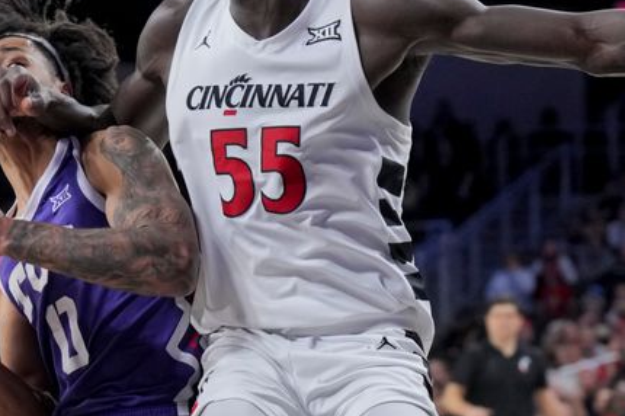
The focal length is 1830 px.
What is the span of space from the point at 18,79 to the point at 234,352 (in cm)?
91

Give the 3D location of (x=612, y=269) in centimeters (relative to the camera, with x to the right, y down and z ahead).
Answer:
(332, 68, 2017)

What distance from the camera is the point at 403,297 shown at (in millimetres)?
4570

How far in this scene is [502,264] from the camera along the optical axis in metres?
22.3

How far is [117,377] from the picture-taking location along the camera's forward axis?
4854 millimetres

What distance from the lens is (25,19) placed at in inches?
210

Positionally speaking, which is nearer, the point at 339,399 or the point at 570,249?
the point at 339,399

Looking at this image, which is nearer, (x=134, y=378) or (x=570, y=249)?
(x=134, y=378)

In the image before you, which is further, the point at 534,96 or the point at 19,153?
the point at 534,96

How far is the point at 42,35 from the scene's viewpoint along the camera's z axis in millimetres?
5264

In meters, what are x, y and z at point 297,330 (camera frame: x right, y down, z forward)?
(-0.04, 0.30, 4.49)

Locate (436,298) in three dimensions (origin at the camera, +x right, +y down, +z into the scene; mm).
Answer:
(1450, 1060, 21349)

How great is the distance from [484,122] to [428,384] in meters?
23.8

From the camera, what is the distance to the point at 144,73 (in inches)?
194

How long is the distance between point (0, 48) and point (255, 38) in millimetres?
824

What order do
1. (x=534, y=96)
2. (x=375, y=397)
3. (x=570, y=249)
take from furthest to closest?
(x=534, y=96) > (x=570, y=249) > (x=375, y=397)

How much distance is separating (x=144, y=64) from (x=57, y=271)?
2.53 ft

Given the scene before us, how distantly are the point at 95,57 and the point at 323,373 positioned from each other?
4.65 ft

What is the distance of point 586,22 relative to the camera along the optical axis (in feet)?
14.5

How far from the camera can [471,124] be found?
25.2 m

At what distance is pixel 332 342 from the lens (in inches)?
176

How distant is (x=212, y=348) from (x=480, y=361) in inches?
271

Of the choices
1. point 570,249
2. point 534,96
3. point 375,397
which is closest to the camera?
point 375,397
